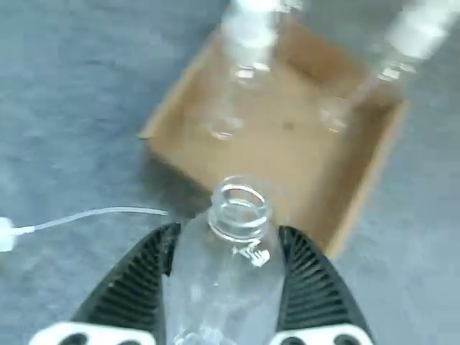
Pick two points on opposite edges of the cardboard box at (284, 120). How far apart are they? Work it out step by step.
Real size ≈ 12.1 cm
Endpoints: (251, 174), (332, 47)
Size in the image = √((332 − 251)² + (174 − 47)²) = 151 px
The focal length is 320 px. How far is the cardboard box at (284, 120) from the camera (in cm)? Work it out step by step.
Distance = focal length × real size ÷ size in the image = 320 × 12.1 ÷ 151 = 25.6 cm
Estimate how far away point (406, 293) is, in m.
0.26
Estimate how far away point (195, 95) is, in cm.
27.1
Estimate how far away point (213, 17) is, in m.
0.30
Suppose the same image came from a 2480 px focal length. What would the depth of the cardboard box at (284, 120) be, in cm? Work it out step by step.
Distance = focal length × real size ÷ size in the image = 2480 × 12.1 ÷ 151 = 198.7 cm
